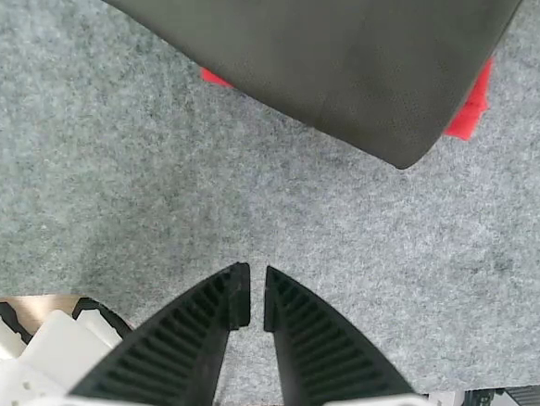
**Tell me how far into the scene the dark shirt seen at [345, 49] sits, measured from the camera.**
0.159 meters

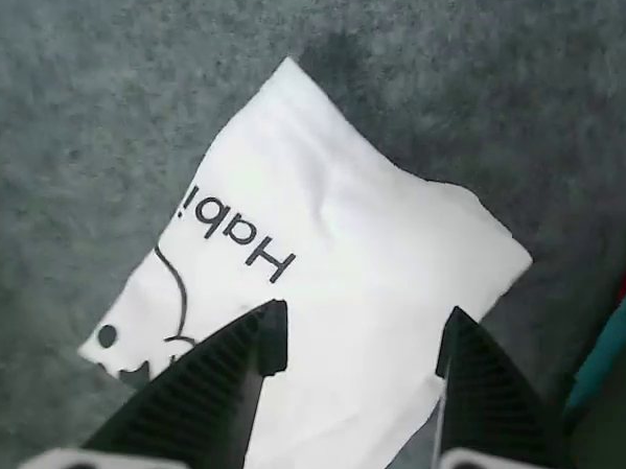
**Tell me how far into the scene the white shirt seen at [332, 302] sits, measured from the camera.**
0.217 meters

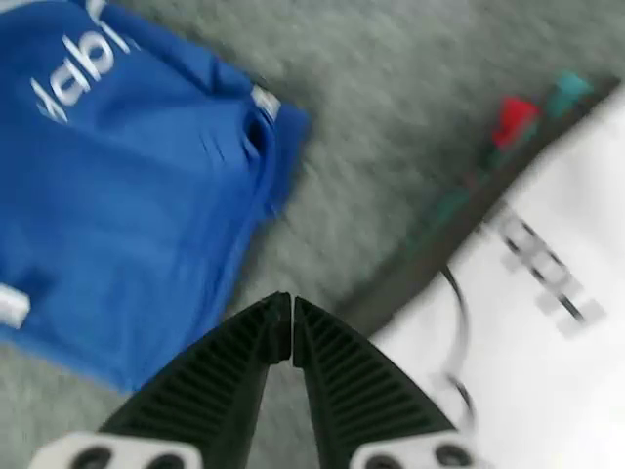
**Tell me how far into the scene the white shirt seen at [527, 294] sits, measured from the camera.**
0.175 meters

